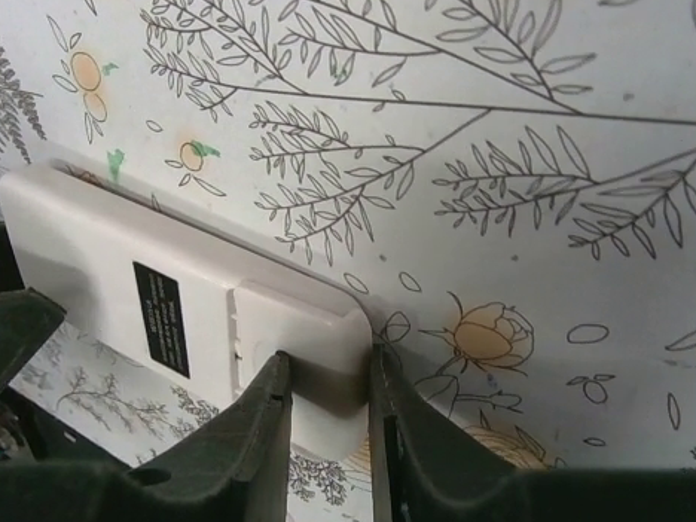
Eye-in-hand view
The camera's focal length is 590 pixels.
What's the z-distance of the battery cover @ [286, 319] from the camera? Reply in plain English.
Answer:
Around 14.2 cm.
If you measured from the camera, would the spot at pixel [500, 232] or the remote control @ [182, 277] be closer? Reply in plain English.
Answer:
The nearer one is the spot at pixel [500, 232].
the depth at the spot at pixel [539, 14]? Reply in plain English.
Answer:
I'd say 9.6 cm.
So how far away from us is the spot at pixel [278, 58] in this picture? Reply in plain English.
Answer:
It's about 12.8 cm away.
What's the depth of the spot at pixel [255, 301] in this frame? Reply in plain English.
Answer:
Its depth is about 14.5 cm.
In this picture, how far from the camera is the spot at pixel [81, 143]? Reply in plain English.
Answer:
Roughly 18.5 cm from the viewpoint.
